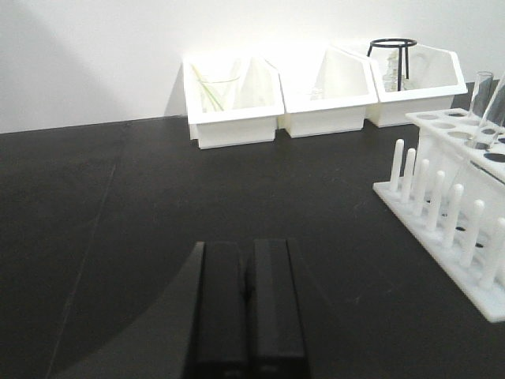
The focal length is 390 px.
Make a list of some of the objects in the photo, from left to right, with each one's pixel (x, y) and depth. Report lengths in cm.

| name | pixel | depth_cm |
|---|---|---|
| white plastic bin | [231, 99] | 76.2 |
| white plastic bin | [326, 89] | 83.1 |
| black ring stand | [405, 43] | 69.4 |
| white plastic bin | [435, 75] | 72.5 |
| white test tube rack | [450, 193] | 40.9 |

